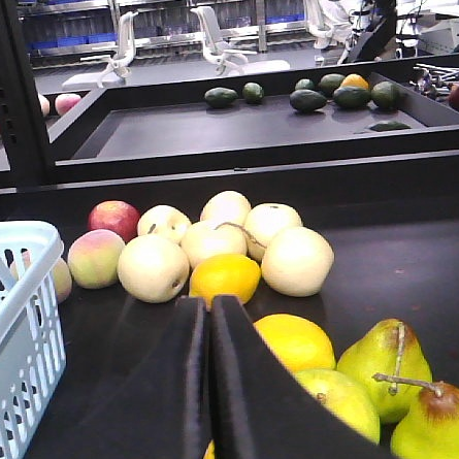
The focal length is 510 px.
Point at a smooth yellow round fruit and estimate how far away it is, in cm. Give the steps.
Pixel: (223, 273)
Edge pixels: (190, 281), (258, 281)
Size in the image = 258 - 190 = 68 px
True size ≈ 7.9 cm
Depth = focal length · true size / size in the image = 510 · 7.9 / 68 = 59.2 cm
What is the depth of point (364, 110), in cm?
132.7
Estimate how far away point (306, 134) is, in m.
1.189
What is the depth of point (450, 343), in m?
0.509
